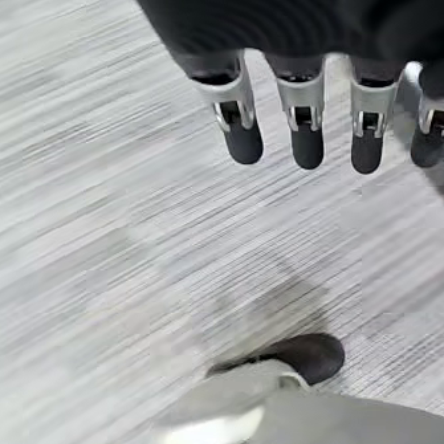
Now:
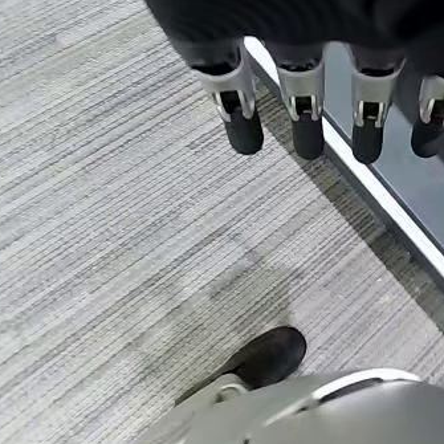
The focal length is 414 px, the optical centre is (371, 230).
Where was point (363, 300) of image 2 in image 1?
out of view
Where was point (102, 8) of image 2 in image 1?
hidden
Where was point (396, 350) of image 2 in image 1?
out of view
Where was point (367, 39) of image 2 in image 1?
on the gripper
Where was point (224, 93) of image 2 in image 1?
on the gripper
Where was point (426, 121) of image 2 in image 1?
on the gripper
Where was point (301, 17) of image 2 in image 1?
on the gripper
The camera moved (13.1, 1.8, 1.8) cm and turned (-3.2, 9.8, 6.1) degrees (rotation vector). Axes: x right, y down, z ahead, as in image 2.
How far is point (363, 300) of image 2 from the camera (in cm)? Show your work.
Match in image 1: out of view, so can't triangulate
Depth ≈ 55.5 cm
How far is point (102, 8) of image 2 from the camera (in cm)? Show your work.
Match in image 1: hidden, so can't triangulate
Depth ≈ 57.8 cm
